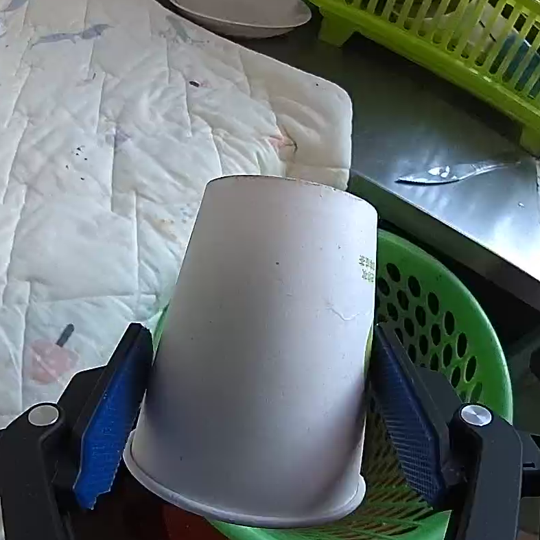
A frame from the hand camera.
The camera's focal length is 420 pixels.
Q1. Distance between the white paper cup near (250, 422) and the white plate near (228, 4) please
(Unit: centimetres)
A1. Around 54.0 centimetres, point to point.

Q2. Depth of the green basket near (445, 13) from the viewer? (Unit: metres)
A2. It's roughly 0.412 metres from the lens.

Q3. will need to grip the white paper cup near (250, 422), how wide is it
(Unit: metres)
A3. Maybe 0.054 metres.

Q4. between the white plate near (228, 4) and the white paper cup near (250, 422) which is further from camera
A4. The white plate is farther.

